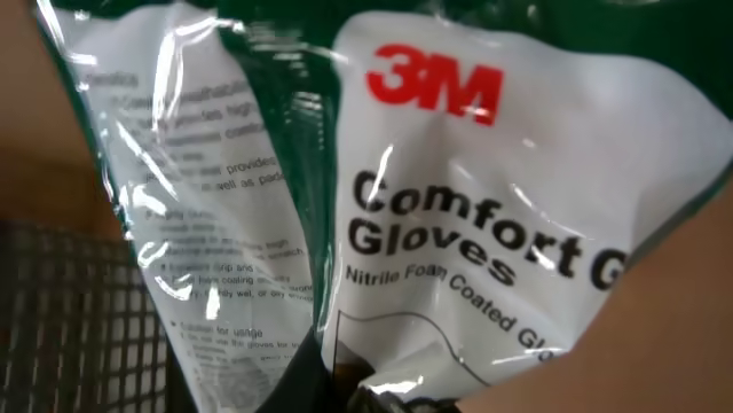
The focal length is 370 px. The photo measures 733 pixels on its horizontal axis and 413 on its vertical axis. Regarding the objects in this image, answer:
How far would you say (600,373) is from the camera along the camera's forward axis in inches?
12.32

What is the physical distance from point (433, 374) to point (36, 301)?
0.52 metres

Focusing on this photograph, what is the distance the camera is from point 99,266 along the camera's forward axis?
482 mm

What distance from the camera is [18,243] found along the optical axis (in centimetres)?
40.8

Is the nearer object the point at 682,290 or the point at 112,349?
the point at 682,290

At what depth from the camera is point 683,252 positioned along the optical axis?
30.3cm

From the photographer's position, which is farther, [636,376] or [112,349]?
[112,349]

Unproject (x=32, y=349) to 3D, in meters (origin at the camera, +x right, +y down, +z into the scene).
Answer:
(-0.356, 0.155, 0.397)

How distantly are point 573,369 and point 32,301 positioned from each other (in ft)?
1.83

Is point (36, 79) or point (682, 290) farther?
point (36, 79)

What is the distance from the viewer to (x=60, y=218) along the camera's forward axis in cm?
78.0

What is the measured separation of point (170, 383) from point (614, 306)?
568 millimetres

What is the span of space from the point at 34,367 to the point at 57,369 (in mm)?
23

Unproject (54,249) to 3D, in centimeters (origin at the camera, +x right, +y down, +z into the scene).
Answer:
(-36.9, 5.3, 44.0)

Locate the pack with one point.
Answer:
(458, 195)

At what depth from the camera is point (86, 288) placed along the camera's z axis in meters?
0.46

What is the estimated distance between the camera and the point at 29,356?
15.47 inches

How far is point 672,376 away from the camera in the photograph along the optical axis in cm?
29.0
